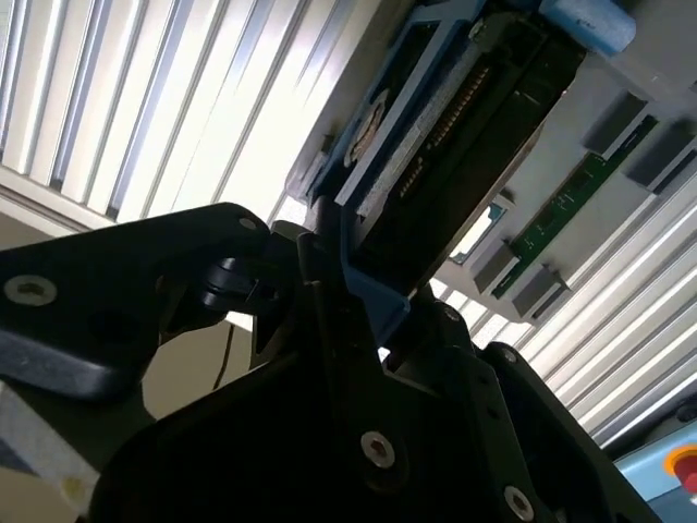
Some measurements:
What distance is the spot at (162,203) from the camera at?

Approximately 30 centimeters.

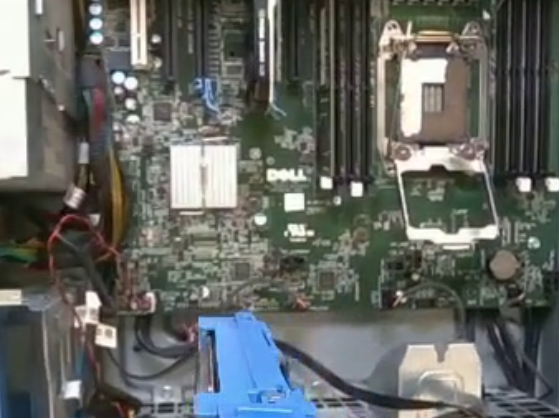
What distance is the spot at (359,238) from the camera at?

Approximately 45 centimeters.

